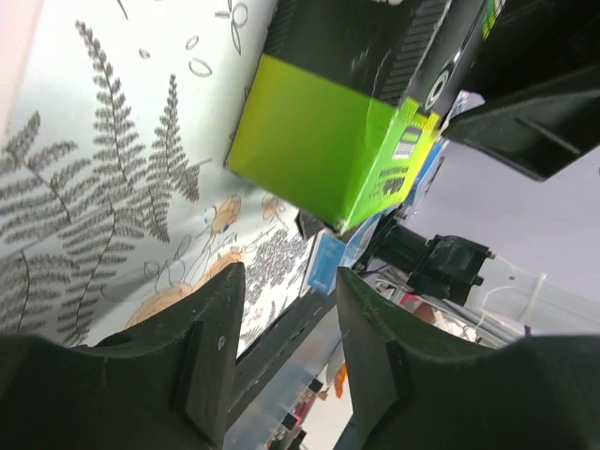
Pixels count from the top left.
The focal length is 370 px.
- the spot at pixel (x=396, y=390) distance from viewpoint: 61 mm
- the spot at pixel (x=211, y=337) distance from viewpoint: 87 mm
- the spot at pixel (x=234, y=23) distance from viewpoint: 111 mm
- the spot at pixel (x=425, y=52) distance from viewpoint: 104 mm
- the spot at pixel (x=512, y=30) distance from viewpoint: 201 mm
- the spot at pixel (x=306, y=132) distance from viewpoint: 123 mm
